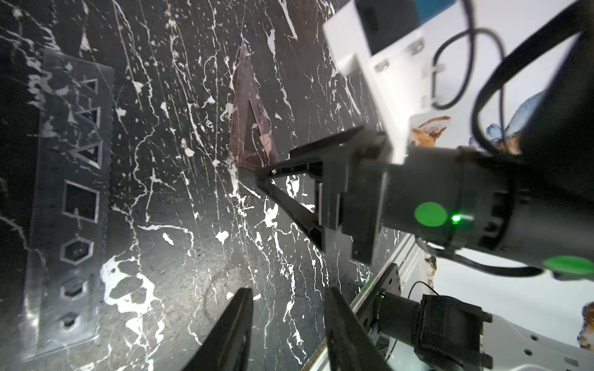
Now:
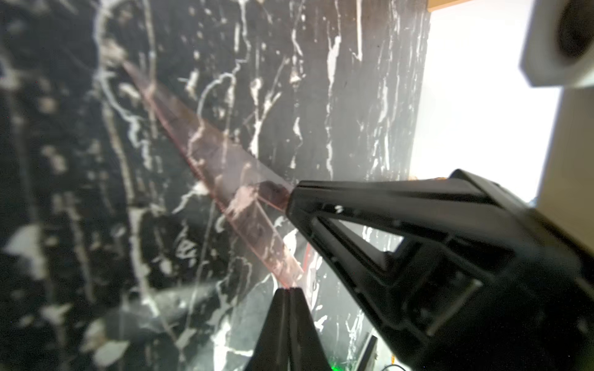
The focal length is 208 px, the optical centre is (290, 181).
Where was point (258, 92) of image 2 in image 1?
[228, 62]
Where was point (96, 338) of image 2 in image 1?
[184, 144]
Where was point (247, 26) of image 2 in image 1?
[217, 36]
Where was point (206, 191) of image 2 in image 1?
[213, 102]
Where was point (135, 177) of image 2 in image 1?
[187, 92]
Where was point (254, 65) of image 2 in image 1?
[223, 51]
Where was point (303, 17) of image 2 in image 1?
[244, 25]
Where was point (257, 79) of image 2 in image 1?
[226, 56]
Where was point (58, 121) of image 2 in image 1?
[165, 74]
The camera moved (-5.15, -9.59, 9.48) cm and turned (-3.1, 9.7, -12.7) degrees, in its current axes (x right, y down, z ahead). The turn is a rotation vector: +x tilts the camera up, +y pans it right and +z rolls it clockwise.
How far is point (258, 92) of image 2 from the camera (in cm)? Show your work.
Match in image 1: (228, 62)
Lens distortion: small, but non-square pixels can throw off triangulation
Estimated depth ≈ 8.6 cm
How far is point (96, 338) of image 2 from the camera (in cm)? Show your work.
Match in image 1: (184, 144)
Lens distortion: small, but non-square pixels can throw off triangulation
Estimated depth ≈ 5.4 cm
